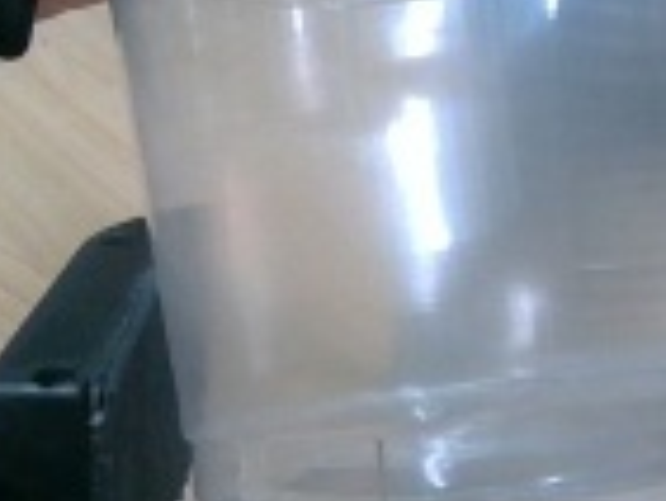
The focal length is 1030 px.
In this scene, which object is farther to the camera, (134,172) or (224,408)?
(134,172)

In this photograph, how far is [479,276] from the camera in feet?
0.233

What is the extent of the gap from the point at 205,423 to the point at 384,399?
0.58 inches

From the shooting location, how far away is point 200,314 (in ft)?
0.255

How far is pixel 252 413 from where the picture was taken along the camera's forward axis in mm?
76

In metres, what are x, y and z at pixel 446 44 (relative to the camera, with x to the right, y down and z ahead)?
(0.008, -0.014, 0.069)

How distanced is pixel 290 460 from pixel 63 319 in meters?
0.022

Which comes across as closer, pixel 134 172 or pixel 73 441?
pixel 73 441

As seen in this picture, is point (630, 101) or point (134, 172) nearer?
point (630, 101)

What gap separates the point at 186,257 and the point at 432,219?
0.77 inches

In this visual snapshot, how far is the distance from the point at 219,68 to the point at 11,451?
0.100 ft

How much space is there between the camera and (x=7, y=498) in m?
0.072

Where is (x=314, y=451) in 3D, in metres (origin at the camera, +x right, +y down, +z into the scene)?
(-0.001, 0.014, 0.074)

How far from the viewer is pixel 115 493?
75mm

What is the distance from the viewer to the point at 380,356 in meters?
0.072

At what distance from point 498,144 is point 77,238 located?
1.050 ft

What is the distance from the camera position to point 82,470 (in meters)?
0.071

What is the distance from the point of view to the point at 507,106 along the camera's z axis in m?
0.070

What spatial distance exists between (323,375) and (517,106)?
0.076 feet

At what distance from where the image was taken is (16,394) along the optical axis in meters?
0.071

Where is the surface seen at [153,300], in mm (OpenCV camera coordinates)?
(-15, 4, 86)
